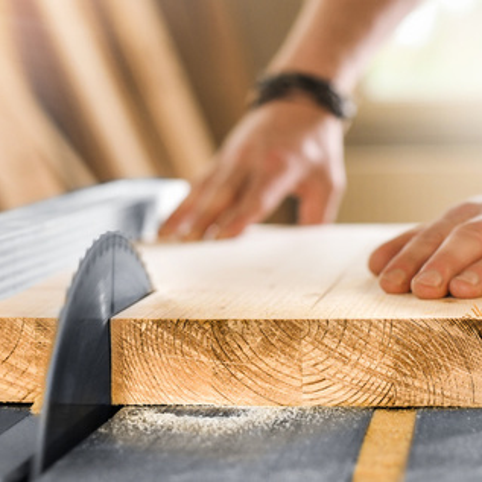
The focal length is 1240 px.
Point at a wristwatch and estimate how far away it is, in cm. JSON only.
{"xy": [306, 88], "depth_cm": 91.1}
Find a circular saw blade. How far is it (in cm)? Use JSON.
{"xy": [87, 347], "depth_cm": 47.6}
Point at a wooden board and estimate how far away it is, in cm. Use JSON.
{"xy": [279, 330], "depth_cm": 49.7}
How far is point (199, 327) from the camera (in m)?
0.500
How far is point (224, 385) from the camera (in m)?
0.501
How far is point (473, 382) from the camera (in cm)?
49.1
